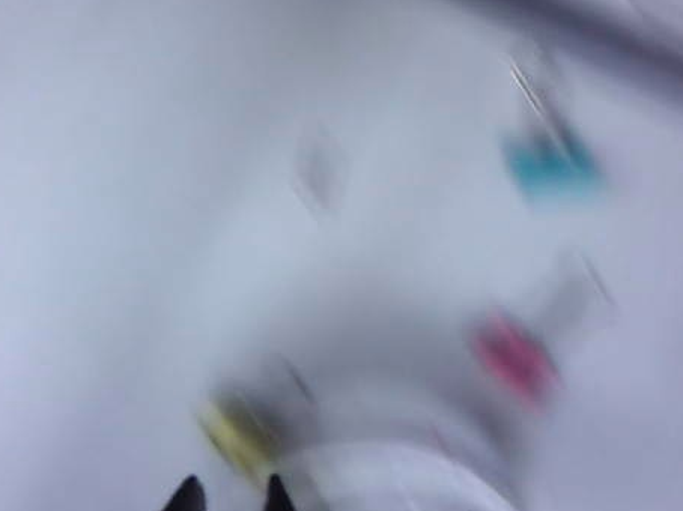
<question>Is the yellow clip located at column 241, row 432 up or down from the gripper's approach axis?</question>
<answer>Go down.</answer>
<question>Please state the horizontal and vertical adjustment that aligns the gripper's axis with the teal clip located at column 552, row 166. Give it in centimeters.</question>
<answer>It's 9.3cm to the right and 2.7cm down.</answer>
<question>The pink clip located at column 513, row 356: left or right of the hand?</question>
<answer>Right, I think.</answer>
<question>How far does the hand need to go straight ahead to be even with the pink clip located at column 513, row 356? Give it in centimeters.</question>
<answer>Something like 10.8cm.</answer>
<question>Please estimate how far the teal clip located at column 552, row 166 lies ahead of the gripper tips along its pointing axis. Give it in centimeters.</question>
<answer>Something like 15.2cm.</answer>
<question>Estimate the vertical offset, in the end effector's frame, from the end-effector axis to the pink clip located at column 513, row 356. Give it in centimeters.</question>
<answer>Move the gripper 7.5cm down.</answer>
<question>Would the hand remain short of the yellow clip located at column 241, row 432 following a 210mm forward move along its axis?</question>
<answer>No</answer>
